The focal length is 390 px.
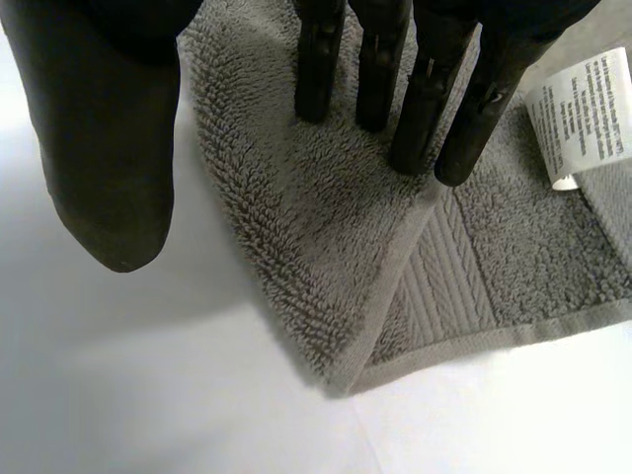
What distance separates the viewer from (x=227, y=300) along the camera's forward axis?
0.249 meters

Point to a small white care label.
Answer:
[584, 115]

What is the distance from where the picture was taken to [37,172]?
8.86 inches

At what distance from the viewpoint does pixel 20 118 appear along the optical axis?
230mm
